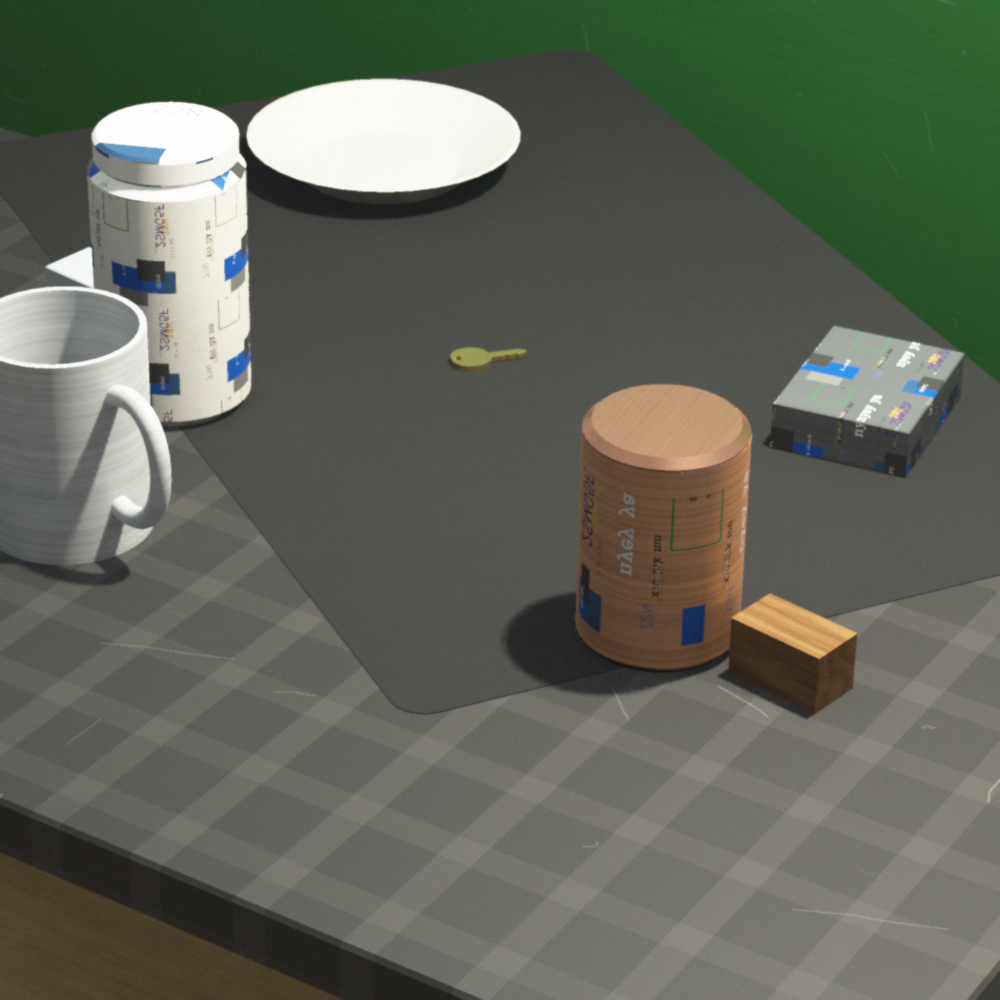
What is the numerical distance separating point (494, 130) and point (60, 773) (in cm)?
65.6

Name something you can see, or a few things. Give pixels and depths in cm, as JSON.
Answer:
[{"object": "box", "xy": [867, 401], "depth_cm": 162.4}, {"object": "plate", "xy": [383, 139], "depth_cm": 193.9}]

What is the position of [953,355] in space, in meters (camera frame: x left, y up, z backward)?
(-0.230, 0.073, -1.667)

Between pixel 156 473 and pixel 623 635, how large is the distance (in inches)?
8.86

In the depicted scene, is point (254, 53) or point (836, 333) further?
point (254, 53)

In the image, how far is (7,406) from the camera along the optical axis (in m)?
1.494

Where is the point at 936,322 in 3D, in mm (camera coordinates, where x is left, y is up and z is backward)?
(-275, 112, -2070)

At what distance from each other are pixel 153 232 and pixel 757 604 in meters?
0.355

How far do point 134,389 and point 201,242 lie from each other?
114 millimetres

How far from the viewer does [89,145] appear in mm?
1935

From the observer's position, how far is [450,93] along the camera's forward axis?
6.417 feet

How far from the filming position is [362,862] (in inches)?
52.56

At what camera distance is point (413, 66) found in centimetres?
221.1

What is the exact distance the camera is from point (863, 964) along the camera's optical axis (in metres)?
1.283

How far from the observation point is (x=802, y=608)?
1.453 meters

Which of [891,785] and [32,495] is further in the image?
[32,495]

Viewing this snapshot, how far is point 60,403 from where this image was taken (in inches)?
58.54
